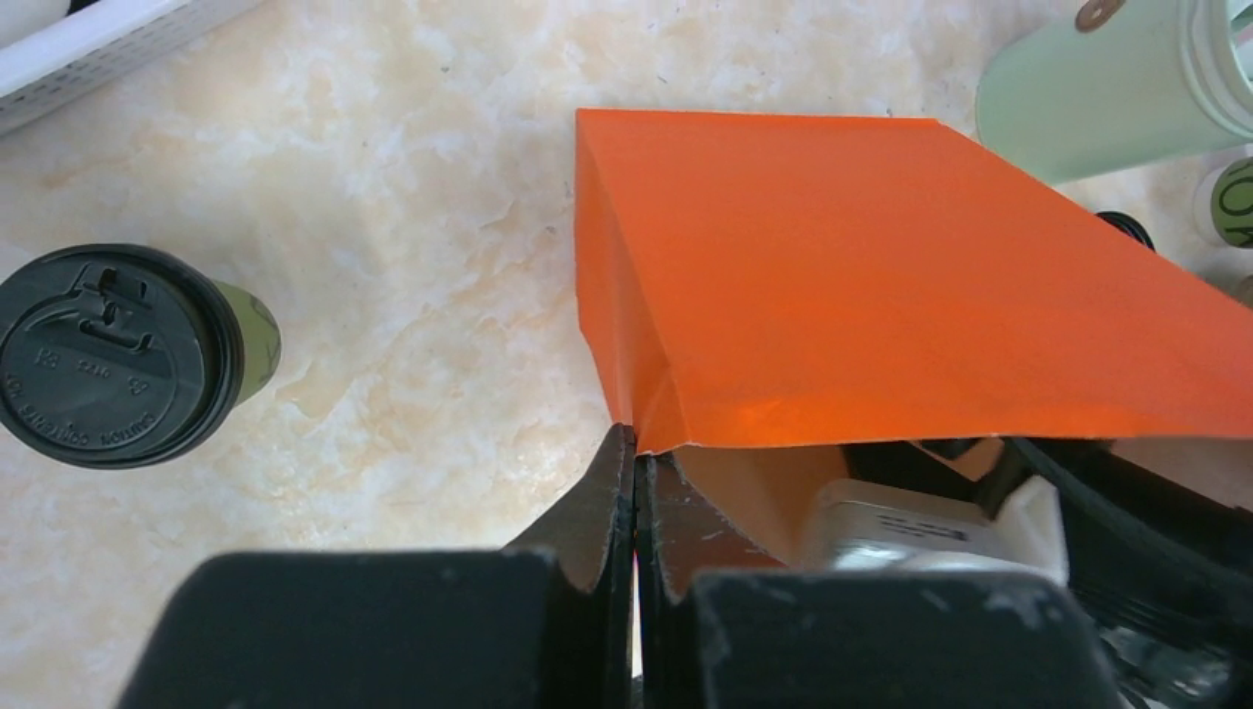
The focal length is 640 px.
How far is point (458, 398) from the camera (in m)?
0.384
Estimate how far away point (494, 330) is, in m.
0.385
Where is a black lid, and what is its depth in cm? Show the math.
Pixel: (118, 325)
Endpoints: (121, 245), (121, 467)
Span in the image = 467 - 245 = 222 px
Real span ≈ 8.7 cm
Distance from the camera = focal length · real span / span in the image = 640 · 8.7 / 222 = 25.1 cm
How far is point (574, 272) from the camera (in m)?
0.391
